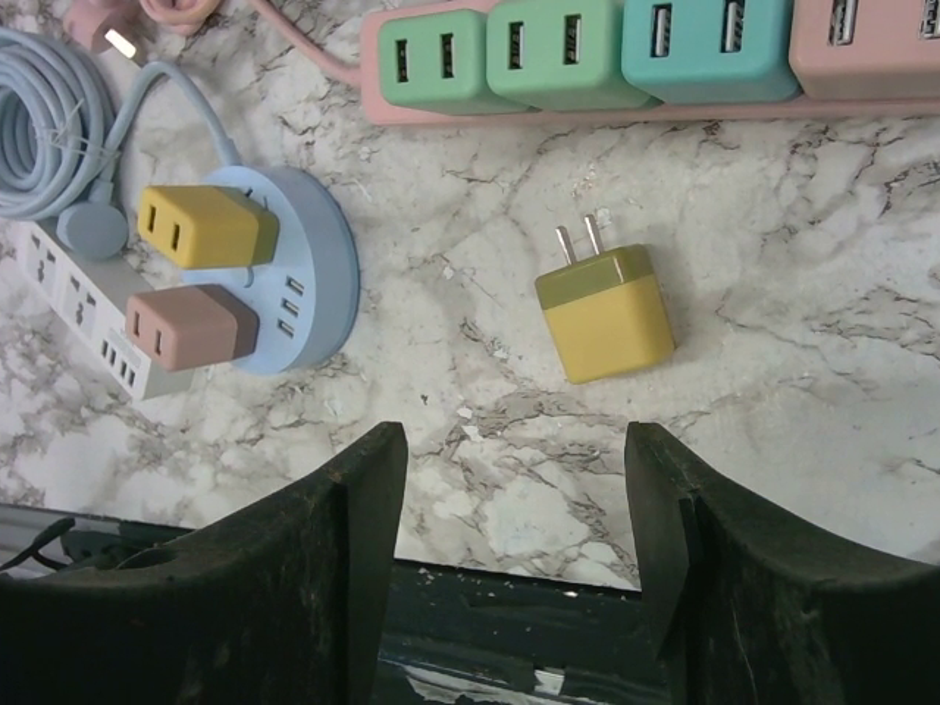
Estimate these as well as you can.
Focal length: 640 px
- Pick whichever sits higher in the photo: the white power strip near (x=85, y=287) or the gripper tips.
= the white power strip near (x=85, y=287)
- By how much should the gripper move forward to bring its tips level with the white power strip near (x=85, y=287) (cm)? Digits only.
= 21.4
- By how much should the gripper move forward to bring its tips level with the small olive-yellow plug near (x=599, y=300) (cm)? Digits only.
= 8.4
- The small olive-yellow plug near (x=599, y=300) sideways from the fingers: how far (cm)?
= right by 2.7
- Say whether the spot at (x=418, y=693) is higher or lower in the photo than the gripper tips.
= lower
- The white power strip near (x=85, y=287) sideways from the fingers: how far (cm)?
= left by 28.6
